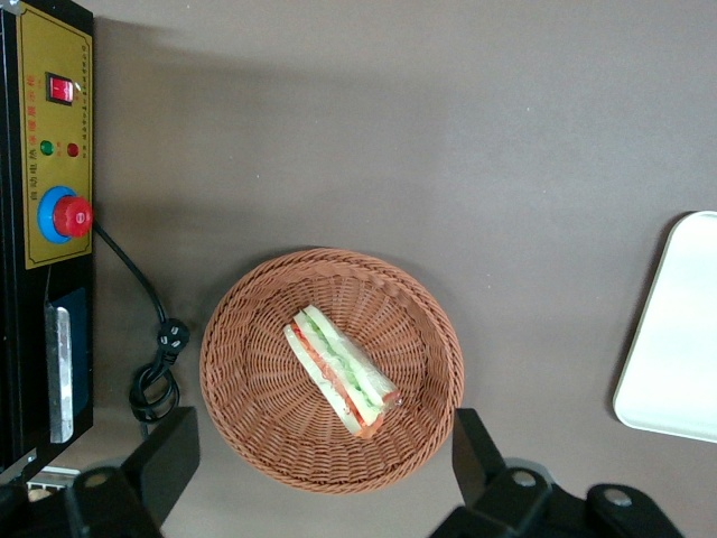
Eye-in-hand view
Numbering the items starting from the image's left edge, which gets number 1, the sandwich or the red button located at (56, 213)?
the red button
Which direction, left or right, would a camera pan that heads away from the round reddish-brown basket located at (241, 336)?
right
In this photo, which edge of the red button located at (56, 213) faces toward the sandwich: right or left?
right
